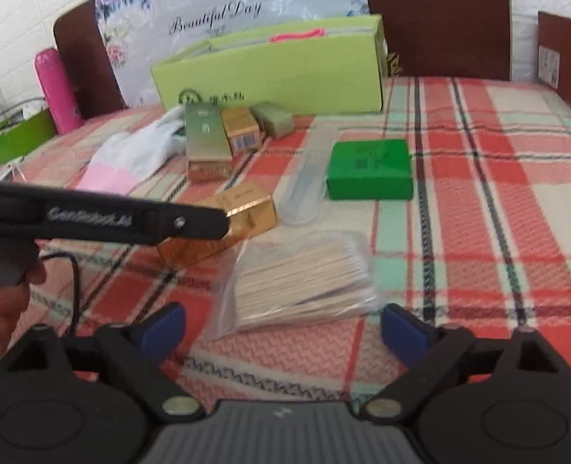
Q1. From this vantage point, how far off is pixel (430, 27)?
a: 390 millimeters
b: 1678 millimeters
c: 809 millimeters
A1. a: 390 millimeters

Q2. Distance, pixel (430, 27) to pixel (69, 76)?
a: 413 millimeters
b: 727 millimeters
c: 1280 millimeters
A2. b: 727 millimeters

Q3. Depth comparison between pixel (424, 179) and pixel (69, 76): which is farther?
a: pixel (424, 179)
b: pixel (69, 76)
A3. b: pixel (69, 76)

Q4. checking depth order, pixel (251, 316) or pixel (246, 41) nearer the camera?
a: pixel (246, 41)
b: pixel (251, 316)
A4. b: pixel (251, 316)

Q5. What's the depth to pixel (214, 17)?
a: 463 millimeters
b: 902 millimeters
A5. a: 463 millimeters

